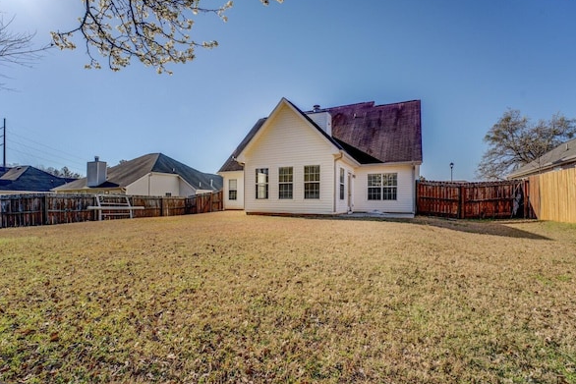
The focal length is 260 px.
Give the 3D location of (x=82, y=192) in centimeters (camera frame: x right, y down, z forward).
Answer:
(-1965, 0, 2558)

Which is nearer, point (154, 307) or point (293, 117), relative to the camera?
point (154, 307)

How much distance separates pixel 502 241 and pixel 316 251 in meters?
5.26

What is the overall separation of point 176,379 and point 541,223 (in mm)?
13741

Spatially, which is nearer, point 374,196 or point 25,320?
point 25,320

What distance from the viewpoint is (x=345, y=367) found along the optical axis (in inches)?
87.3

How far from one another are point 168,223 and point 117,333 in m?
8.56

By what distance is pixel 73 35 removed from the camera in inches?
175

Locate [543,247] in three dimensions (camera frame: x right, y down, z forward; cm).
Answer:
(586, 129, 596)

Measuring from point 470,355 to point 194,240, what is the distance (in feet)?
19.1

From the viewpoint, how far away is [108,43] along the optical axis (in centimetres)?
461

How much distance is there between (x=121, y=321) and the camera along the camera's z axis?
9.72ft

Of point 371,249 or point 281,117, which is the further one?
point 281,117

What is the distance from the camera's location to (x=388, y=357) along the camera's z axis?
2304 mm

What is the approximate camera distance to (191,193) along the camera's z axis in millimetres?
29266

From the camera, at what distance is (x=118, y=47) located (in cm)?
461

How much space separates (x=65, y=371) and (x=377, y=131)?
17.5m

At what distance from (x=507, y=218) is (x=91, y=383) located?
17.0 m

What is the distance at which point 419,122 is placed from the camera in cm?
1614

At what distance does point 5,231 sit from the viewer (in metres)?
9.64

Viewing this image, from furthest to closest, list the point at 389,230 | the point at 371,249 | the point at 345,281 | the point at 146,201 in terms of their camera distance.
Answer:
the point at 146,201 > the point at 389,230 > the point at 371,249 > the point at 345,281

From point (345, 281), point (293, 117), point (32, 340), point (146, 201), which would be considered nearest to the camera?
point (32, 340)

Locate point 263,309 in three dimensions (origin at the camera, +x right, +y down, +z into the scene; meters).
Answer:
(-0.28, 1.40, 3.13)
